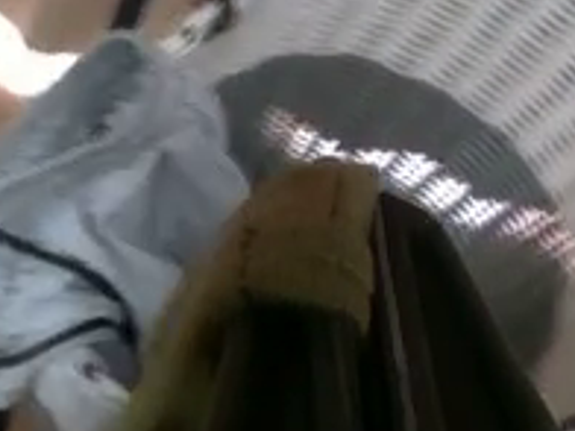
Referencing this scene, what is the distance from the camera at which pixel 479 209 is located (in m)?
0.809

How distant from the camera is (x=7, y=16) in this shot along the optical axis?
966mm

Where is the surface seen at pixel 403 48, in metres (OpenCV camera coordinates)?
(0.092, -0.130, 0.759)

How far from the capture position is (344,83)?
776 millimetres

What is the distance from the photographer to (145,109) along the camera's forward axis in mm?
418

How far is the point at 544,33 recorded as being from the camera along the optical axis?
2.415 feet

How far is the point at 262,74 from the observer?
2.361ft

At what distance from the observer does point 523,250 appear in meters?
0.792

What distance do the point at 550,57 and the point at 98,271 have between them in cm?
45.8

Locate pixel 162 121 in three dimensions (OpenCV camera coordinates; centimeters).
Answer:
(-5.4, -4.1, 42.3)

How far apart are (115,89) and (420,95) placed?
1.398 feet

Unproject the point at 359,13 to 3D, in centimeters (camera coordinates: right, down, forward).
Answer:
(5.4, -14.7, 71.0)

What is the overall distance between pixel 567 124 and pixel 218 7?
0.348 meters

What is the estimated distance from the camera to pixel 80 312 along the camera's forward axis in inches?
16.06

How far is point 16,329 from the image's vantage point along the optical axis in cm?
40.6
